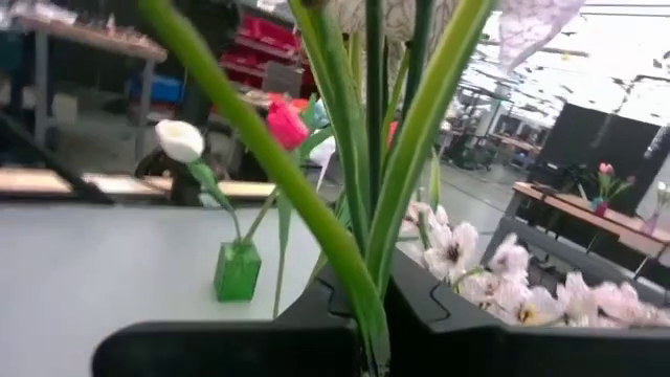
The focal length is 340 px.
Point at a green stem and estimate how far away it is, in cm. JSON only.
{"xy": [257, 223], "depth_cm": 50.9}
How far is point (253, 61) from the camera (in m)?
4.004
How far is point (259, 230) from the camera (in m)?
0.706
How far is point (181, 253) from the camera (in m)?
0.558
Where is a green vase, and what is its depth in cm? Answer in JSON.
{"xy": [238, 265], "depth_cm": 48.0}
